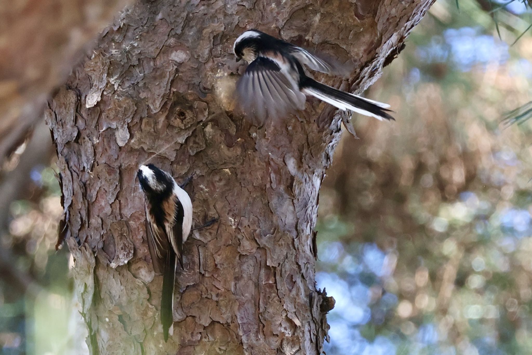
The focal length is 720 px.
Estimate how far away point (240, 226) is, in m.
0.565
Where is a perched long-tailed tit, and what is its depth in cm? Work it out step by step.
Location: (165, 229)
Endpoints: (162, 170), (167, 338)
Apparent size = √((167 − 162)² + (338 − 170)²) = 168 px
True size ≈ 13.0 cm
Distance = focal length × true size / apparent size = 720 × 13.0 / 168 = 55.7 cm
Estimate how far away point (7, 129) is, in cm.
26.8
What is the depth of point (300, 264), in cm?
57.9
